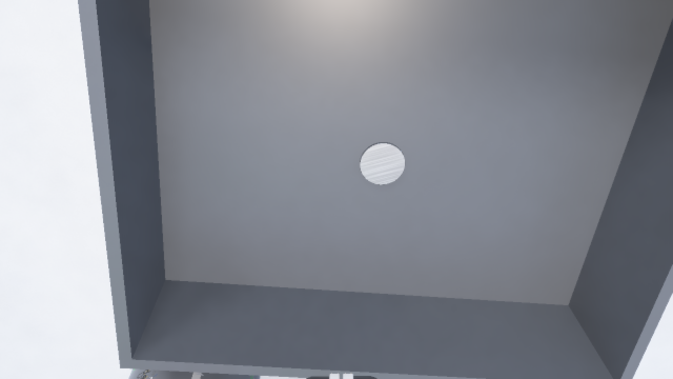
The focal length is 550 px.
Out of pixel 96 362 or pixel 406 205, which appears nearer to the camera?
pixel 406 205

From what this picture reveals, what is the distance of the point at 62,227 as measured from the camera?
294 millimetres

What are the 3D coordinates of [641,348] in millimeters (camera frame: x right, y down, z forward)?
(143, 75, 257)

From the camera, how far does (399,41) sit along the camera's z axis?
24.9 cm

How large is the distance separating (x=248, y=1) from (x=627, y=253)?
0.215 m

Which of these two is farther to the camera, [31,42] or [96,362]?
[96,362]

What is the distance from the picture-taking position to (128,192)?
0.230 metres

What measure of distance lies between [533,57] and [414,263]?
0.124 metres

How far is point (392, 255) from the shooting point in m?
0.303

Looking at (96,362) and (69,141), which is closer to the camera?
(69,141)

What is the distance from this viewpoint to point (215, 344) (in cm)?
26.6

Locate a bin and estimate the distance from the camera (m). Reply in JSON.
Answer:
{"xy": [415, 260], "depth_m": 0.304}

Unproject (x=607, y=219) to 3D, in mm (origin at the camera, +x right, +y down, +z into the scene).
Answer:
(142, 16, 287)

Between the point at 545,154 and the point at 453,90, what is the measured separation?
60mm

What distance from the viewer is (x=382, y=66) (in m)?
0.254

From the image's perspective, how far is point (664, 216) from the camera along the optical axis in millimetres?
243

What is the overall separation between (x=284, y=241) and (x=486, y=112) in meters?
0.124

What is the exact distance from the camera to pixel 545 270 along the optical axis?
30.9cm

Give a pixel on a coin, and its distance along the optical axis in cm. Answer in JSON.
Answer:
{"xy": [382, 163], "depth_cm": 27.5}
